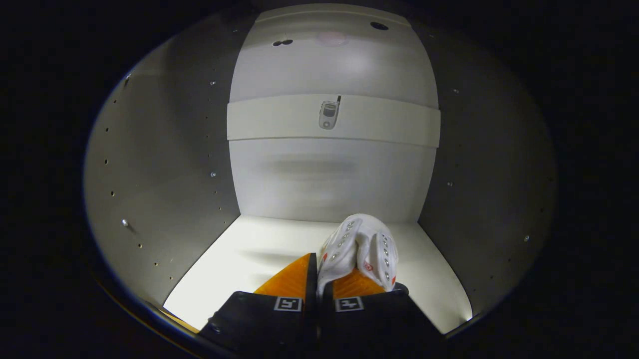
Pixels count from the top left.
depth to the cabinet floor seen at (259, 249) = 7.9in
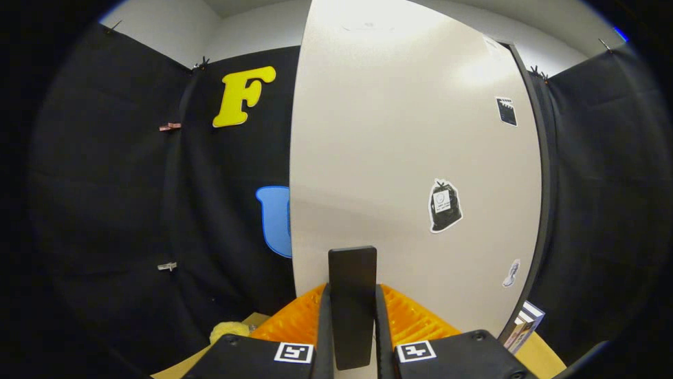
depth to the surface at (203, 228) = 32.7in
